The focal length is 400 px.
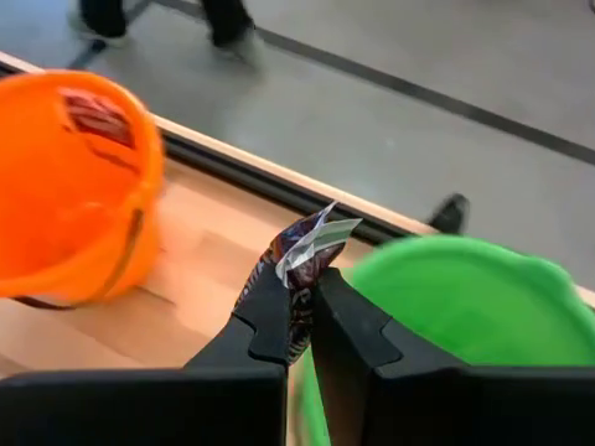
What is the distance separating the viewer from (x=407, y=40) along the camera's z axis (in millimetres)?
1746

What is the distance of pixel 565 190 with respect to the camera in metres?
1.44

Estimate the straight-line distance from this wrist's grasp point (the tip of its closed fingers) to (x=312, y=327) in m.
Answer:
0.02

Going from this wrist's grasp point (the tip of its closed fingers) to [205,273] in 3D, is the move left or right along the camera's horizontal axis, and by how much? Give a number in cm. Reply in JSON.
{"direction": "left", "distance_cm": 8.7}

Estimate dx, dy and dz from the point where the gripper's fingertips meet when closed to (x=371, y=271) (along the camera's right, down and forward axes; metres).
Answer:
(0.037, 0.010, 0.120)

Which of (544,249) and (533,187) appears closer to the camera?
(544,249)

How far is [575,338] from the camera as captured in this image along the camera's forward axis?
0.761 feet

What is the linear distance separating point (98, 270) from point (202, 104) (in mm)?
1385

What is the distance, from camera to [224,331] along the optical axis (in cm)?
6.9

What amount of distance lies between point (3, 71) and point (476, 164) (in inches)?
55.62

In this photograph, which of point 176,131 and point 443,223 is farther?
point 176,131

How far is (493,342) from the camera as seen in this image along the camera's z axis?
27.9 centimetres

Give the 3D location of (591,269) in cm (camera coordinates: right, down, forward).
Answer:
(91.2, 14.5, 130.3)

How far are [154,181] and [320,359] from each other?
192mm

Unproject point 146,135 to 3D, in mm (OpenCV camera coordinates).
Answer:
(-100, -58, 261)

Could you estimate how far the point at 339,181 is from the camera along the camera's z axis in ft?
4.57

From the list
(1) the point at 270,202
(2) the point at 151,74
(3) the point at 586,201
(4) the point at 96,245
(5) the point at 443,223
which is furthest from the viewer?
(2) the point at 151,74

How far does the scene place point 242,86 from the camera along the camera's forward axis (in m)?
1.57

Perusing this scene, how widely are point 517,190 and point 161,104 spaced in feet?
4.31

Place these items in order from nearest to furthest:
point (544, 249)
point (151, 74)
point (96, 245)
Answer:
point (96, 245) < point (544, 249) < point (151, 74)

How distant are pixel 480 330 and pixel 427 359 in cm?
24.9

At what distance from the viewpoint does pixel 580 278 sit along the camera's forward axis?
1.29 meters

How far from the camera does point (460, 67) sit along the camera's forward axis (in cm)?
168.5

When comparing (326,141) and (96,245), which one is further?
(326,141)

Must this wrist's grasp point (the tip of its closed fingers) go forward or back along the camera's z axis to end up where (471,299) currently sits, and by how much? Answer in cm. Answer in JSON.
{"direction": "forward", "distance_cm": 15.5}

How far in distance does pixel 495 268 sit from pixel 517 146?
1.47 meters

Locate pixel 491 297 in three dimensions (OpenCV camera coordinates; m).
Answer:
(0.120, 0.047, 0.257)
